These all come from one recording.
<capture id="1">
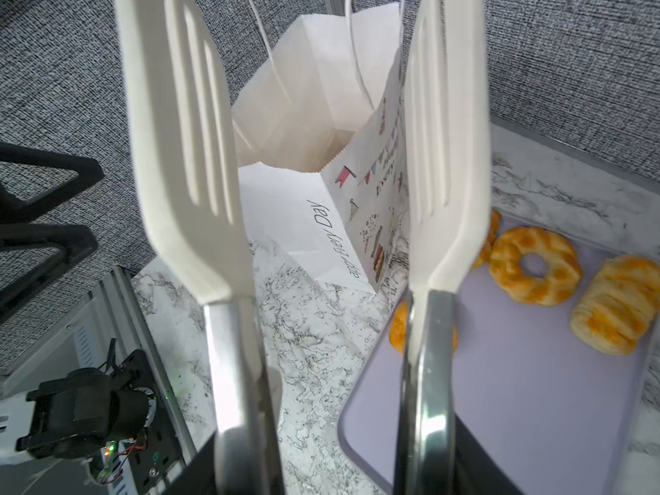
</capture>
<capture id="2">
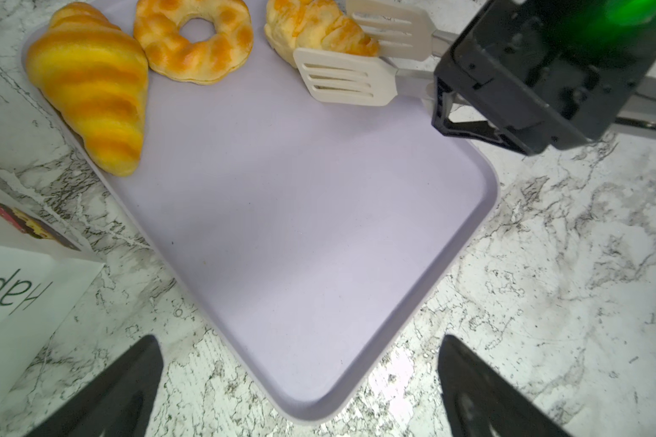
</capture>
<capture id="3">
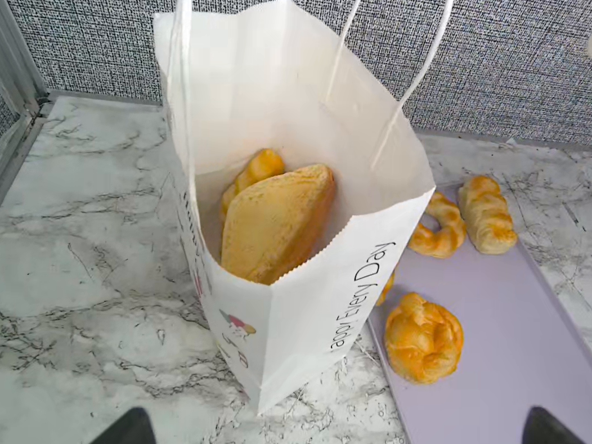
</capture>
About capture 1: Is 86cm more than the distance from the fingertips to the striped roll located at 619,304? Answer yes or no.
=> yes
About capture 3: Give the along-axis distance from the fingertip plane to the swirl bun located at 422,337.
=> 23.8cm
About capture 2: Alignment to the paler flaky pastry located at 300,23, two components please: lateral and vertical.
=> 0.6cm to the right, 9.7cm up
